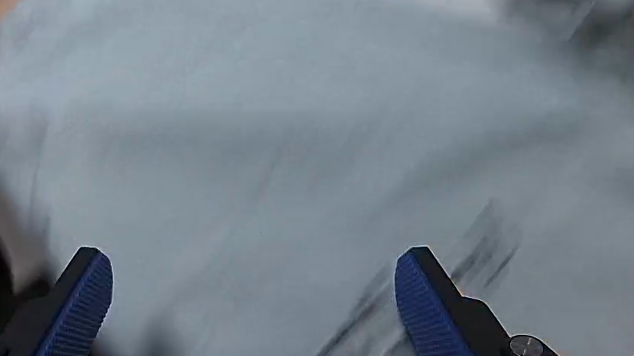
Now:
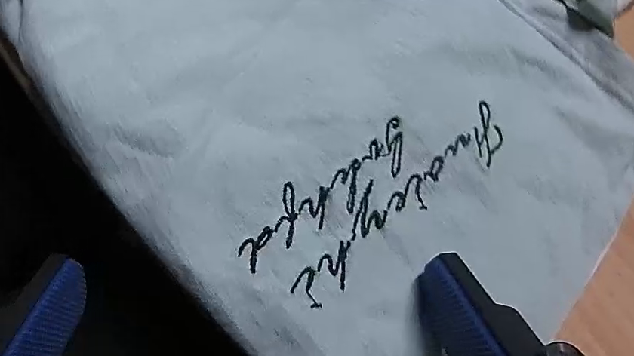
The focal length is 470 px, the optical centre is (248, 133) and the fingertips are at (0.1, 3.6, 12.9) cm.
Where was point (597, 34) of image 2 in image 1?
[621, 31]
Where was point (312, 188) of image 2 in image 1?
out of view
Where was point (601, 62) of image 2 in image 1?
[632, 71]
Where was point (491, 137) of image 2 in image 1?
[505, 242]
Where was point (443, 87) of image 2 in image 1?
[438, 211]
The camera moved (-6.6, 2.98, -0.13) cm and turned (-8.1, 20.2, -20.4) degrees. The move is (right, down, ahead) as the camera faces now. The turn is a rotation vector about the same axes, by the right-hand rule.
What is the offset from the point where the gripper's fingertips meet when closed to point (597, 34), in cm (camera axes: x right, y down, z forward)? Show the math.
Same point in image 1: (621, 31)
Lens distortion: too large to triangulate
Depth by eye ≈ 16.2 cm
Right of the camera ≈ 15.4 cm
Down from the camera ≈ -4.4 cm
From the fingertips = (right, down, depth) − fingertips = (15.4, -4.4, 16.2) − (0.1, 3.6, 12.9) = (15.3, -8.0, 3.3) cm
Would closing now pinch that exact spot? no
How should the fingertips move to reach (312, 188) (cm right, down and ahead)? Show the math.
Same point in image 1: out of view, so can't triangulate
Depth by eye ≈ 12.1 cm
Right of the camera = (x − centre x) × depth ÷ focal length = (312 − 248) × 12.1 ÷ 470 = 1.6 cm
Down from the camera = (y − centre y) × depth ÷ focal length = (188 − 133) × 12.1 ÷ 470 = 1.4 cm
From the fingertips = (right, down, depth) − fingertips = (1.6, 1.4, 12.1) − (0.1, 3.6, 12.9) = (1.5, -2.2, -0.8) cm
Would closing now pinch that exact spot? no
